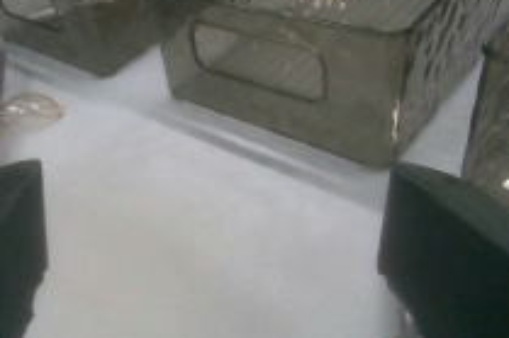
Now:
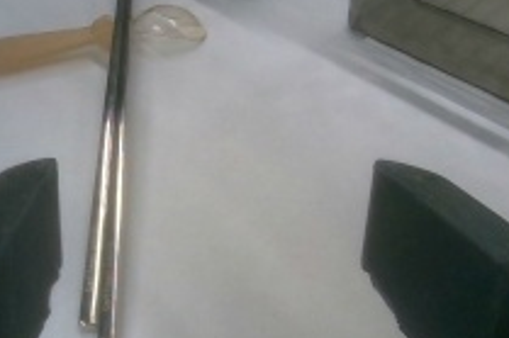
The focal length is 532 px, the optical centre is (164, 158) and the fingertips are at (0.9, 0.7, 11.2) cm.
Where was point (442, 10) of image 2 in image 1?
[220, 73]
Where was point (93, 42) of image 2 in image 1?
out of view
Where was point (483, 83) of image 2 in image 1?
[260, 122]
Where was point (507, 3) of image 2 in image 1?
[253, 62]
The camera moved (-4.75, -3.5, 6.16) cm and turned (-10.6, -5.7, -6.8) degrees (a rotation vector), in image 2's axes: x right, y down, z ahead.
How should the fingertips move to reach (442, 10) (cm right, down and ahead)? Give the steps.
Same point in image 1: (220, 73)
Lens distortion: small
Corrected for the turn = (220, 73) rotated by (10.6, 5.7, 6.8) degrees = (295, -23)
Shift in x = 295 − 442 = -147 px
Pixels from centre = 295 − 164 = 131 px
Depth = (focal length × move right − pixels from centre × move ahead) ÷ shift = (532 × (-4.75) − 131 × 6.16) ÷ (-147) = (-2527 − 806.96) ÷ (-147) = -3333.96 ÷ (-147) = 22.7 cm
Right of the camera = (x − centre x) × depth ÷ focal length = (442 − 164) × 22.7 ÷ 532 = 11.9 cm
Down from the camera = (y − centre y) × depth ÷ focal length = (10 − 158) × 22.7 ÷ 532 = -6.3 cm
Offset = (right, down, depth) − fingertips = (11.9, -6.3, 22.7) − (0.9, 0.7, 11.2) = (11.0, -7.0, 11.5) cm
Would closing now pinch that exact spot? no
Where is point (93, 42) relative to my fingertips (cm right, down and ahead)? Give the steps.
Same point in image 1: out of view, so can't triangulate
Estimated depth ≈ 28.6 cm
Right of the camera = (x − centre x) × depth ÷ focal length = (93 − 164) × 28.6 ÷ 532 = -3.8 cm
Down from the camera = (y − centre y) × depth ÷ focal length = (42 − 158) × 28.6 ÷ 532 = -6.2 cm
Offset = (right, down, depth) − fingertips = (-3.8, -6.2, 28.6) − (0.9, 0.7, 11.2) = (-4.7, -6.9, 17.4) cm
Would closing now pinch that exact spot? no
